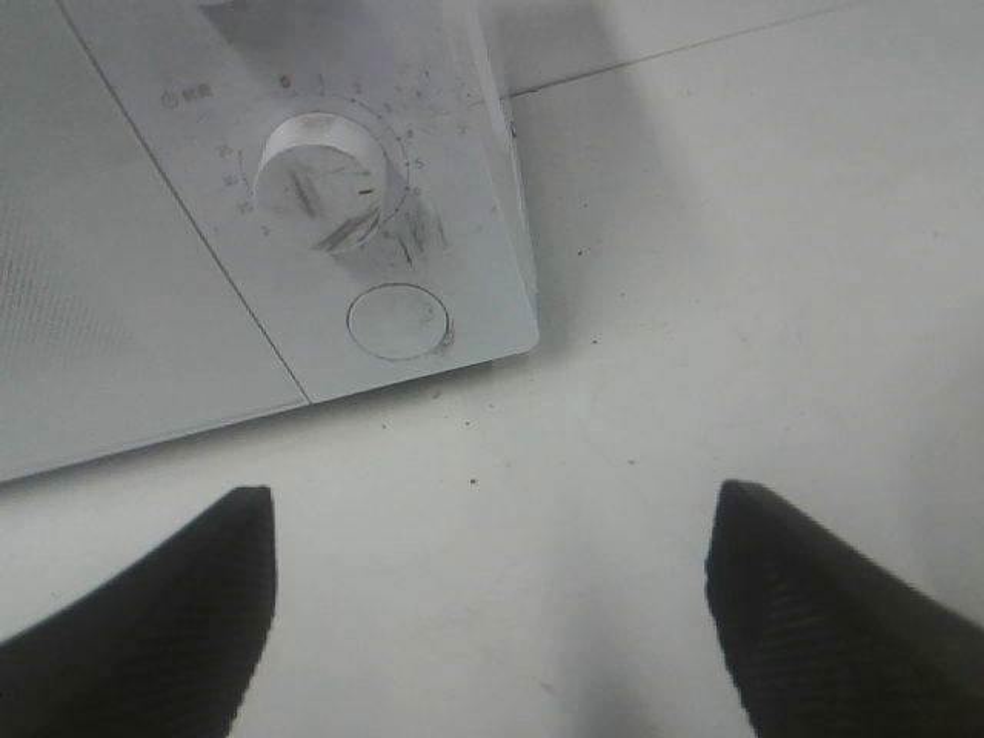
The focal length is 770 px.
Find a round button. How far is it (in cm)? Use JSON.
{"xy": [397, 322], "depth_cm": 27.1}
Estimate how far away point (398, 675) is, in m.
0.225
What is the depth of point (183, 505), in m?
0.303
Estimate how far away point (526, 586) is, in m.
0.233
